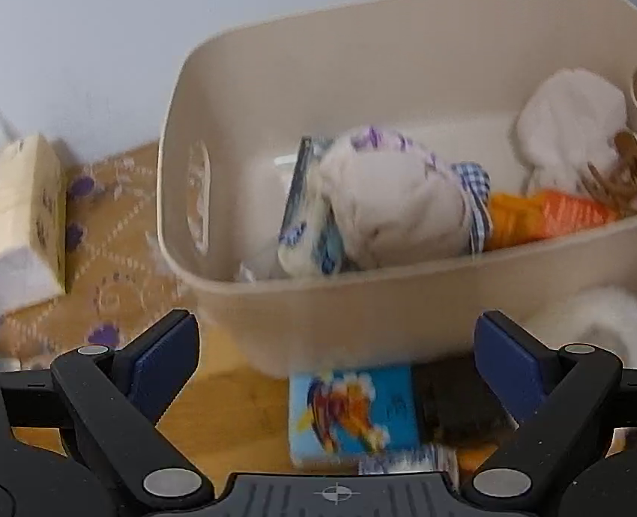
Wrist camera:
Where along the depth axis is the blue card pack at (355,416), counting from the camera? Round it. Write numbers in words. twenty-eight centimetres
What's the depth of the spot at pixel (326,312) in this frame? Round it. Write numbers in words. twenty-three centimetres
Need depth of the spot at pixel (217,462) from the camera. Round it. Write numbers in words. thirty centimetres
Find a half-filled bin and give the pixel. (460,281)
